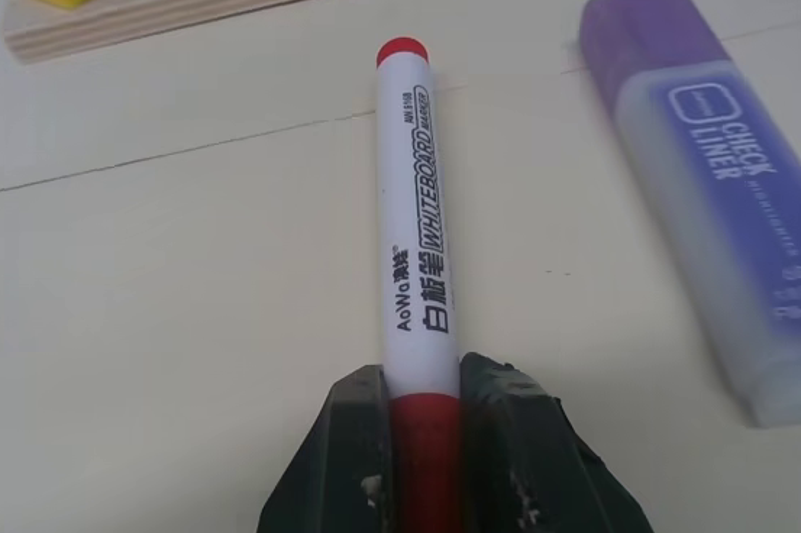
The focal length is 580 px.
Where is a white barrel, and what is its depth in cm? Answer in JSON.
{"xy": [419, 306], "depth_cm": 10.1}
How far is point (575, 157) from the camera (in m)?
0.13
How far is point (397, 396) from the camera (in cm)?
9.3
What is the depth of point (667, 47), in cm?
12.7
